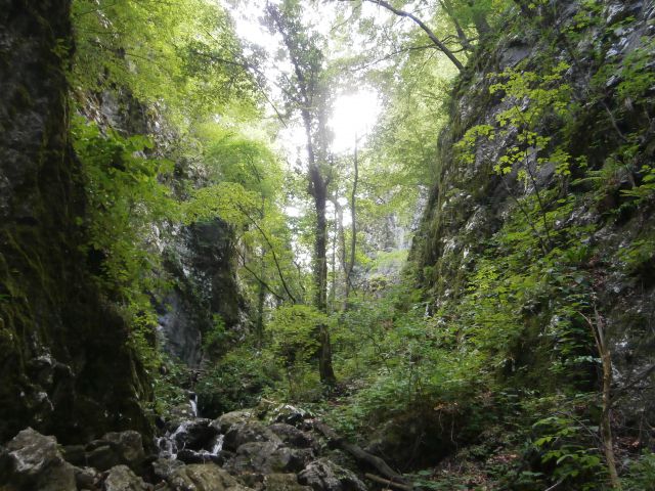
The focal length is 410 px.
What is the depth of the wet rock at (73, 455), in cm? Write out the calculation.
Edge pixels: (63, 453), (85, 453)
Actual span: about 22.0 cm
Span in pixels = 85 - 63 = 22 px
Depth = focal length * actual span / span in pixels = 410 * 22.0 / 22 = 410.0 cm
